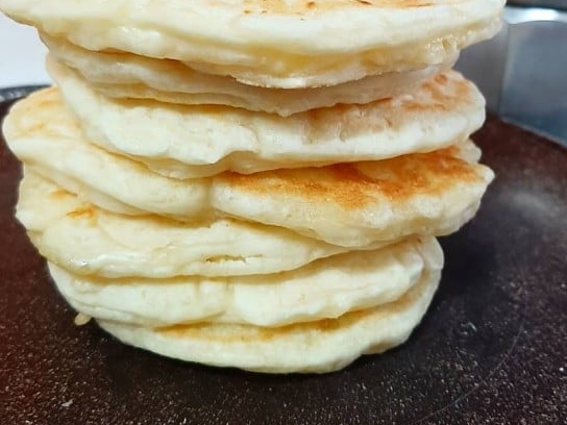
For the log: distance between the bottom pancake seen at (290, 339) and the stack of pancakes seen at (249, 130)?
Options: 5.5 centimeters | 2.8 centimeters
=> 5.5 centimeters
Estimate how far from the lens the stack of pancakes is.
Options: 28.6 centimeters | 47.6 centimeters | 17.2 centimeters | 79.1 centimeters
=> 28.6 centimeters
